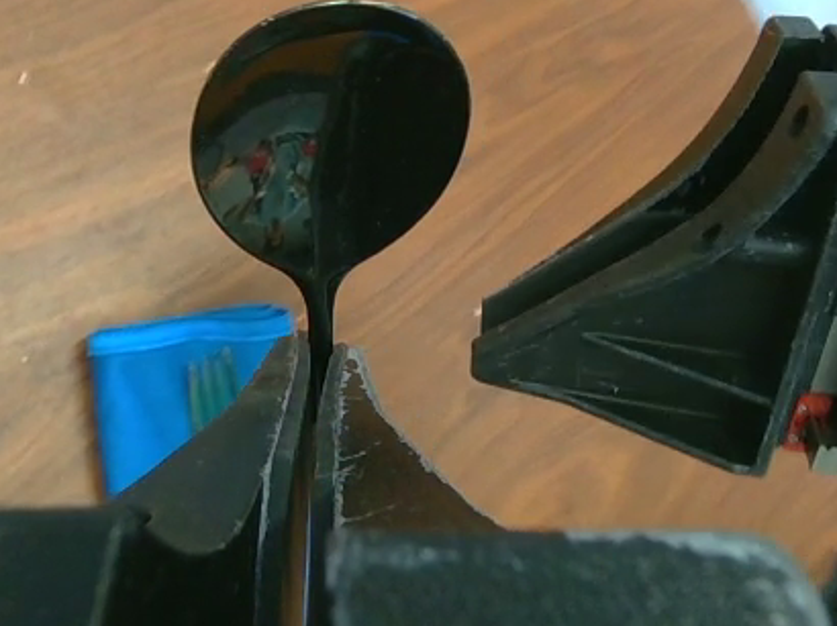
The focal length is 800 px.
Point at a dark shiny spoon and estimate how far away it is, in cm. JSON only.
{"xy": [331, 125], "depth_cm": 11.3}
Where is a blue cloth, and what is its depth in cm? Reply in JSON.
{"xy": [139, 363], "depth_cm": 30.5}
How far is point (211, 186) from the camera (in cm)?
11.7
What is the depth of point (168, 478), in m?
0.084
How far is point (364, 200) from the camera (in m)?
0.119
